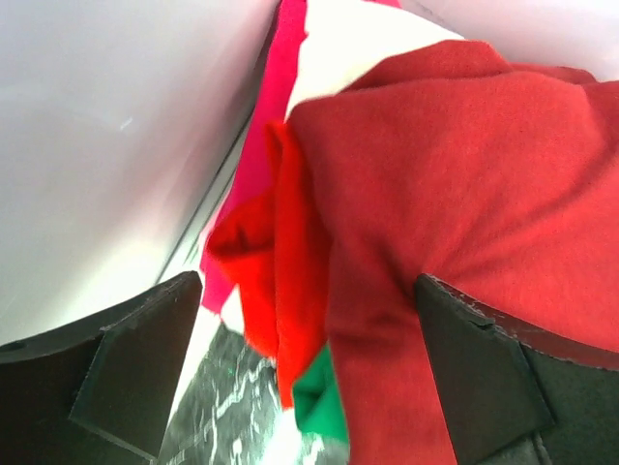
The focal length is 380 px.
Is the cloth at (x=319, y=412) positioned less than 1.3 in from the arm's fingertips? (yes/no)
No
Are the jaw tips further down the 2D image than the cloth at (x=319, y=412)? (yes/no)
No
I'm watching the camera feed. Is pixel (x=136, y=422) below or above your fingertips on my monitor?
Below
